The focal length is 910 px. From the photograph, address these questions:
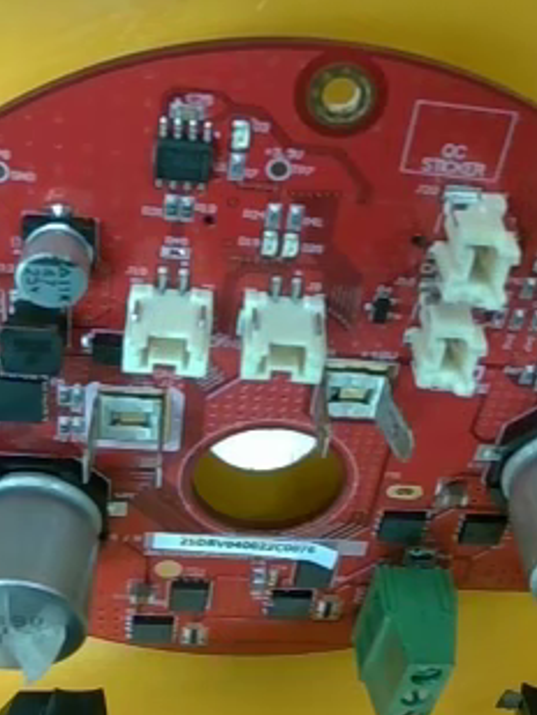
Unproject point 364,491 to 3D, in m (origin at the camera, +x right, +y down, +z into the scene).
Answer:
(0.012, 0.016, 0.112)

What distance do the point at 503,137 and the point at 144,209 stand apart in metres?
0.034

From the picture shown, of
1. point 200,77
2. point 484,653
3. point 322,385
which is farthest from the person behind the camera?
point 484,653

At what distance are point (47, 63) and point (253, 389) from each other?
0.040 metres

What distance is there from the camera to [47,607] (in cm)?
9.6

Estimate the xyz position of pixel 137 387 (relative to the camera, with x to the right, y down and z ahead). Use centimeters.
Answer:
(-1.4, 0.3, 9.9)

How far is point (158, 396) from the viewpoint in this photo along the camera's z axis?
0.100 meters

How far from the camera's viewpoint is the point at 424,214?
86mm

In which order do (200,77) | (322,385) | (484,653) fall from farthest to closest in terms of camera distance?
(484,653) > (322,385) > (200,77)

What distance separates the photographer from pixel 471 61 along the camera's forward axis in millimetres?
91

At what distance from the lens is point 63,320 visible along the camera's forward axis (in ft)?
0.299

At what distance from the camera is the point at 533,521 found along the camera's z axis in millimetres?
100

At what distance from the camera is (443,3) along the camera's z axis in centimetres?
8.8

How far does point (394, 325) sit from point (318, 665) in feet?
0.219

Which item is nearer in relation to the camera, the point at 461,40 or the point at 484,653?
the point at 461,40

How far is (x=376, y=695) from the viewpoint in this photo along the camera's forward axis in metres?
0.121

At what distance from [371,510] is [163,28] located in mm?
62

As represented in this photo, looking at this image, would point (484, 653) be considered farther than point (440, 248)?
Yes

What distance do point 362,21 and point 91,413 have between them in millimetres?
50

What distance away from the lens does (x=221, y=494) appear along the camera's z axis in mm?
115

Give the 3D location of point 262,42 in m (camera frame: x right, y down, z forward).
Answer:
(0.000, -0.026, 0.074)

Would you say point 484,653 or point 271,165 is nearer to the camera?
point 271,165
